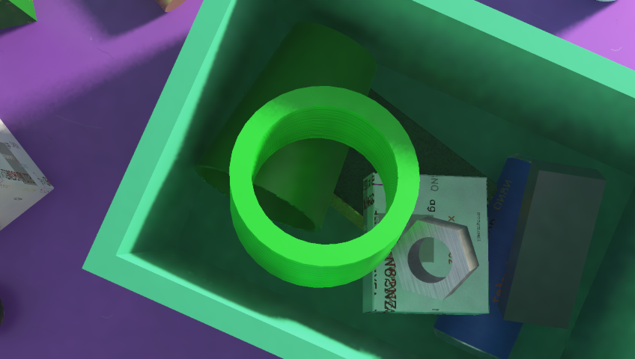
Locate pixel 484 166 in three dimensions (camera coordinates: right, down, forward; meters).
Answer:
(0.116, -0.009, 0.743)

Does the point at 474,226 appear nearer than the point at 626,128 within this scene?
No

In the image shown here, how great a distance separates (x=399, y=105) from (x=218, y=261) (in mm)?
166

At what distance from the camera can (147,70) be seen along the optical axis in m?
0.748

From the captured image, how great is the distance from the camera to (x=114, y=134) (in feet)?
2.449

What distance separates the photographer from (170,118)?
0.526 metres

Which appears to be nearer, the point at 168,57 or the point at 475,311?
the point at 475,311

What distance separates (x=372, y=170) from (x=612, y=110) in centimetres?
16.7

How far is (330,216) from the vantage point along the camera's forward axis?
741 millimetres

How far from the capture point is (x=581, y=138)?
27.17 inches

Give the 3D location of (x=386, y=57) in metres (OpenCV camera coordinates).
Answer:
(0.046, -0.081, 0.709)

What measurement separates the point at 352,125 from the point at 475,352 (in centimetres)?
19.6

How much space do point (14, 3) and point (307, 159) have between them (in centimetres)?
23.4

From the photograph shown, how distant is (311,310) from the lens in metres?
0.728

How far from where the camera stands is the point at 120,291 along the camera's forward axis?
29.19 inches

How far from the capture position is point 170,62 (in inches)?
29.48

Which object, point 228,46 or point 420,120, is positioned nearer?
point 228,46
